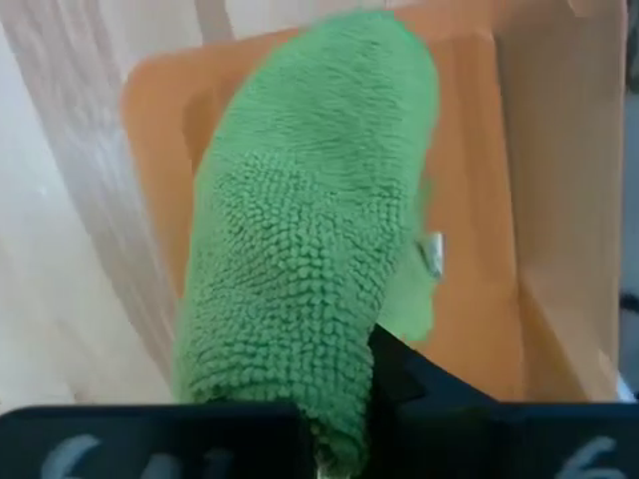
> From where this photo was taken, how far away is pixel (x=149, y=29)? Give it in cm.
Approx. 20.0 centimeters.
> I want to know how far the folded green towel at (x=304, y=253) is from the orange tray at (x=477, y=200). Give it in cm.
Approx. 18.9 centimeters.
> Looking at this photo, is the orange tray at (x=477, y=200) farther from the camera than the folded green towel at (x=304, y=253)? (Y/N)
Y.
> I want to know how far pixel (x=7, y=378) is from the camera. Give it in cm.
Approx. 23.7 centimeters.
